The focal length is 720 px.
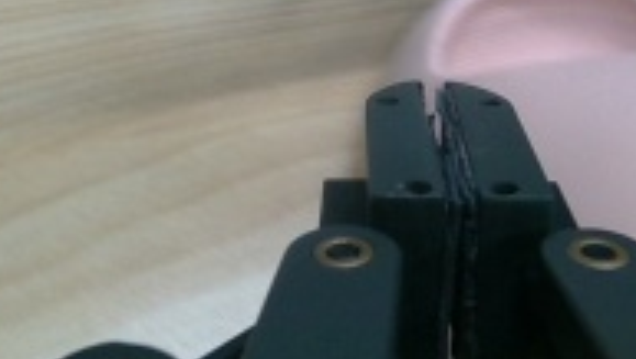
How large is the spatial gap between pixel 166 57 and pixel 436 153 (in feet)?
0.480

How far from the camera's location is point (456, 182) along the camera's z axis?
89mm

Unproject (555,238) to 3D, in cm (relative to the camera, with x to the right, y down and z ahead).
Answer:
(2.7, 0.7, 7.8)

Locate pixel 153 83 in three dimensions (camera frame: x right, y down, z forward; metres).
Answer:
(-0.048, -0.029, 0.216)

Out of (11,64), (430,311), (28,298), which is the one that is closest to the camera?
(430,311)

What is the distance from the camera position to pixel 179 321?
0.592ft

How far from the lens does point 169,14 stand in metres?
0.232

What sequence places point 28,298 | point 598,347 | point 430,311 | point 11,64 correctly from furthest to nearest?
point 11,64, point 28,298, point 430,311, point 598,347

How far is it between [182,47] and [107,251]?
0.235 feet

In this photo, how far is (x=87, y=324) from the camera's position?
17.6 centimetres

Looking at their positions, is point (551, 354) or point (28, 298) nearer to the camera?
point (551, 354)

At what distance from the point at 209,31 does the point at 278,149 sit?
0.161 ft

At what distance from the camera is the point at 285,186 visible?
205 mm

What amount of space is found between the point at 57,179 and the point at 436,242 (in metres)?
0.139

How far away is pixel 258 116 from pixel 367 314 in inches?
6.07

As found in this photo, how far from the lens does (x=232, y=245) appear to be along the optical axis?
0.193 m

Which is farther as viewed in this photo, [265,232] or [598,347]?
[265,232]

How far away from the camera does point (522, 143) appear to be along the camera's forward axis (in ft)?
0.307

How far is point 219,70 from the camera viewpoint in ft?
0.731

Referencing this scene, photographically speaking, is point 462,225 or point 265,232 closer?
point 462,225

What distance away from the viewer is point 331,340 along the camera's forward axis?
64 mm

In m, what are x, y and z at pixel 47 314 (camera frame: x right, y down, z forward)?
(-0.063, 0.032, 0.176)

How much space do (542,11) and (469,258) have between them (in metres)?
0.155
